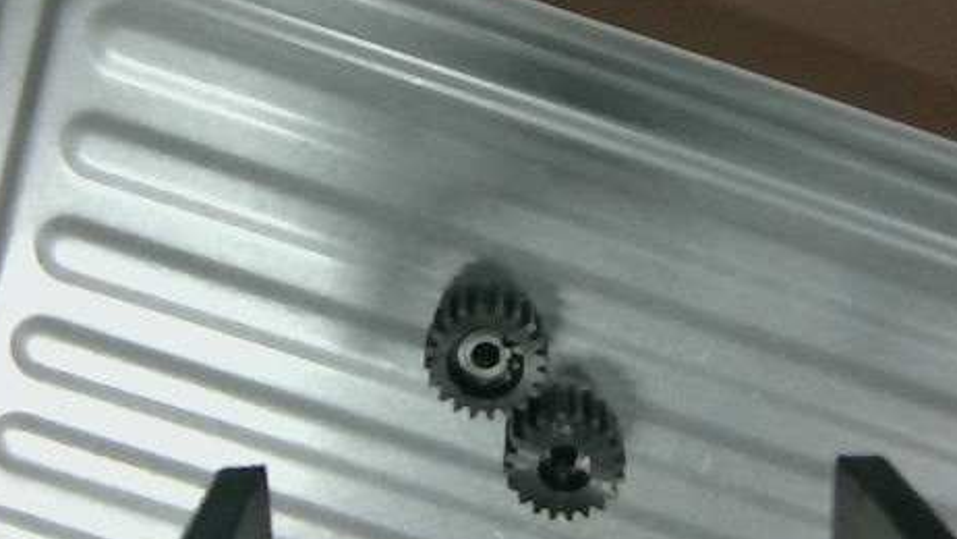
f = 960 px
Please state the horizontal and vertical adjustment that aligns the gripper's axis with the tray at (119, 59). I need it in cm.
Shift 7.5 cm to the left and 7.1 cm up.

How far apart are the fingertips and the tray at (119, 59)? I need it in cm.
Around 10.5 cm to the tray at (119, 59).

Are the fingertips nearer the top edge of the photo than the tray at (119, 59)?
No.

